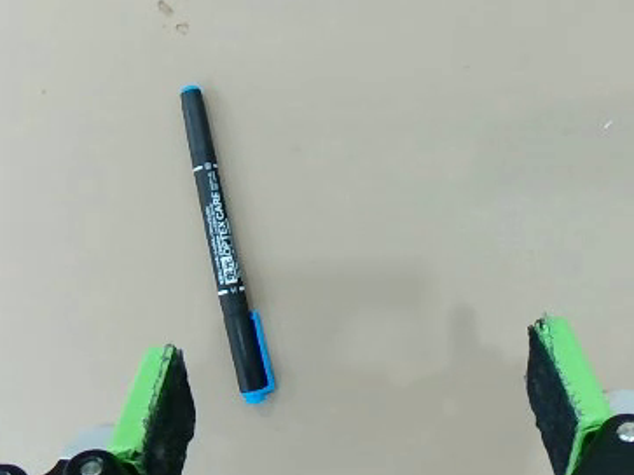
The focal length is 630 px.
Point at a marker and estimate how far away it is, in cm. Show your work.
Location: (243, 322)
Edges: (186, 86), (260, 400)
Size in the image = sqrt((260 - 186)**2 + (400 - 86)**2) = 323 px
Physical size ~ 13.2 cm
Depth = focal length * physical size / size in the image = 630 * 13.2 / 323 = 25.7 cm
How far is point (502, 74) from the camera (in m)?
0.25
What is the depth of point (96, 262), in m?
0.27
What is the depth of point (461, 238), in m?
0.24
